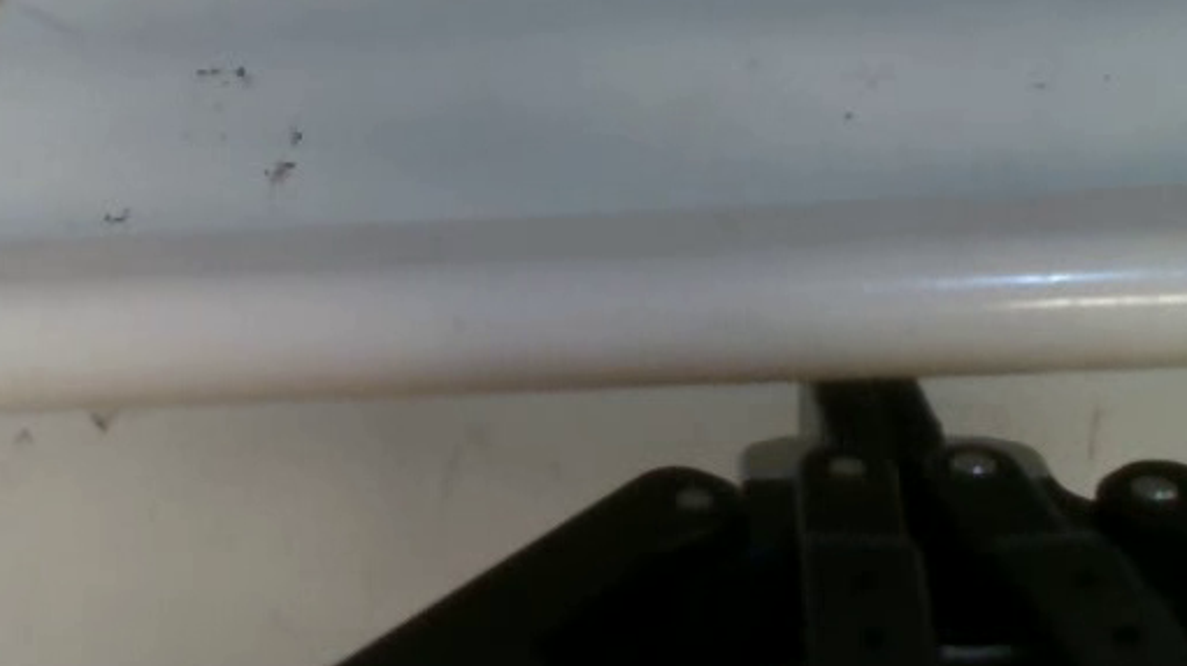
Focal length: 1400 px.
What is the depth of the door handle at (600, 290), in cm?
15.1
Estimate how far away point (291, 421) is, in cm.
27.6
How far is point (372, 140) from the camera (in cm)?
31.3
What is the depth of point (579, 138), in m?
0.307
